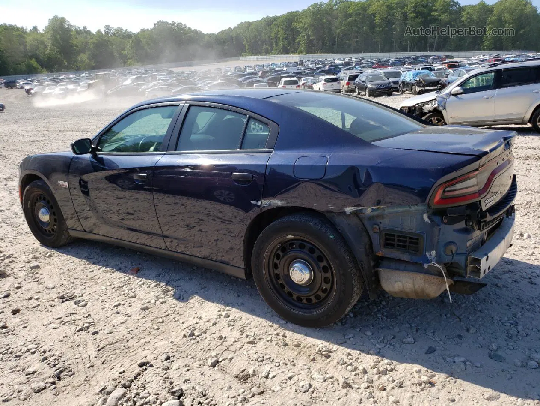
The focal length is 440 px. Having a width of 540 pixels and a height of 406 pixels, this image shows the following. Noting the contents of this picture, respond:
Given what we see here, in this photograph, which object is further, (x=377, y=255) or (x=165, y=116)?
(x=165, y=116)

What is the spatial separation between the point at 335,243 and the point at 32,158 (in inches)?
149

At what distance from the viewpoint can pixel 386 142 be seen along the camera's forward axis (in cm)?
304

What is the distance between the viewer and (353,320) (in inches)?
129

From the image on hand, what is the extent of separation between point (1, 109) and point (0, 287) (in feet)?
111

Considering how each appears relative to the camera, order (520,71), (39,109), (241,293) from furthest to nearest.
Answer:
(39,109), (520,71), (241,293)

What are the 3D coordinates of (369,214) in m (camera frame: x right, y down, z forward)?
(0.63, 0.07, 2.76)

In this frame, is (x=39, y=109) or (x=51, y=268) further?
(x=39, y=109)

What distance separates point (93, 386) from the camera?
2747mm

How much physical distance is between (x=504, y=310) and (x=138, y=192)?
10.2ft

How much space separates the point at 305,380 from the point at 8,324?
2.46 metres

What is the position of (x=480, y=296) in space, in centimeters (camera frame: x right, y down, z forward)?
(166, 74, 347)

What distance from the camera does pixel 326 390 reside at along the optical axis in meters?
2.58

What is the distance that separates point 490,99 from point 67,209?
9780 millimetres

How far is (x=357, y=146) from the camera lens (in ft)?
9.59

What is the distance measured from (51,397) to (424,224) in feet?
8.16

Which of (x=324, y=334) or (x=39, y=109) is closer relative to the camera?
(x=324, y=334)

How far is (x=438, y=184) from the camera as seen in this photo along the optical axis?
253 cm

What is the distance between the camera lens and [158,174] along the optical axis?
3733 millimetres

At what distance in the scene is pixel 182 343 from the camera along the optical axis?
3.12 meters

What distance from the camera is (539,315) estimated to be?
3.17 meters

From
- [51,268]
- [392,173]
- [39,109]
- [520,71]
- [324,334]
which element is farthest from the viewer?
[39,109]

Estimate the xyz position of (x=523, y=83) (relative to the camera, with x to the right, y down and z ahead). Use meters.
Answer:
(5.91, -2.77, 10.25)
